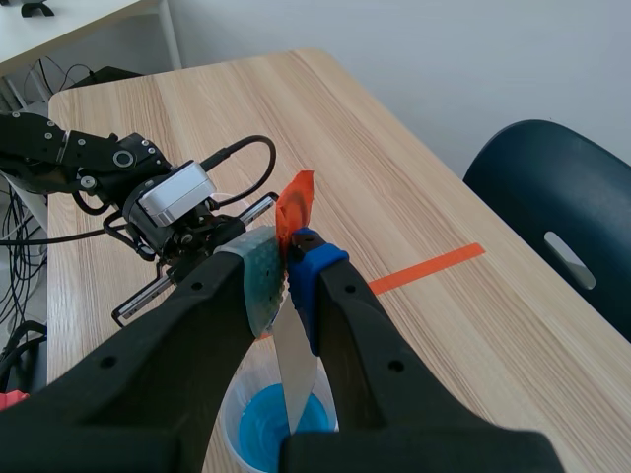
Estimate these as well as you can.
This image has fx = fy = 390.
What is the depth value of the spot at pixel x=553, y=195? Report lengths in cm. 57.1 centimetres
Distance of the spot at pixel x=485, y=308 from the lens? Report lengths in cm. 45.8 centimetres
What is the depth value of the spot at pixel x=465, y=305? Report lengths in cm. 46.1 centimetres
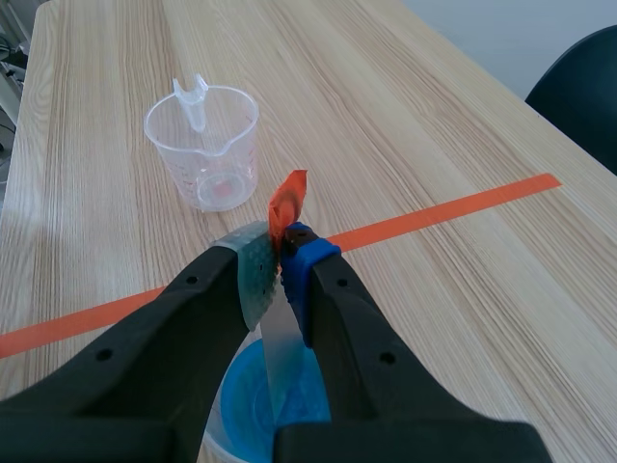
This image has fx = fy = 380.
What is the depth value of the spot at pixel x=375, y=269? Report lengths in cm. 32.0 centimetres
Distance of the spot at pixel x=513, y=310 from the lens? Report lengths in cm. 29.7 centimetres
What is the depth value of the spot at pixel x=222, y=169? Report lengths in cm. 30.7 centimetres
